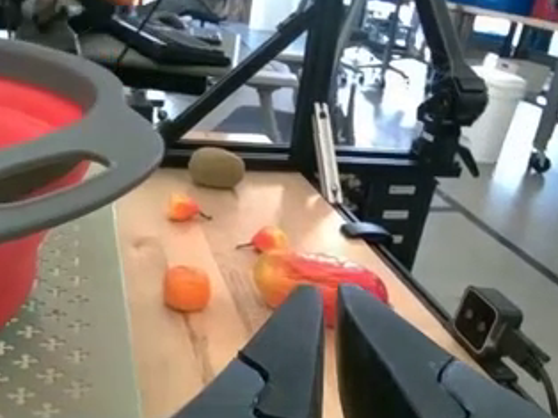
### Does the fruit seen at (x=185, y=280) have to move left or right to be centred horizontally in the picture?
right

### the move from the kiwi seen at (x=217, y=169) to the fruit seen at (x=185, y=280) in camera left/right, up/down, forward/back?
left 0.4 cm, then down 10.8 cm, then back 25.3 cm

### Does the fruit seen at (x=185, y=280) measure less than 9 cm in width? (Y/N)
Y

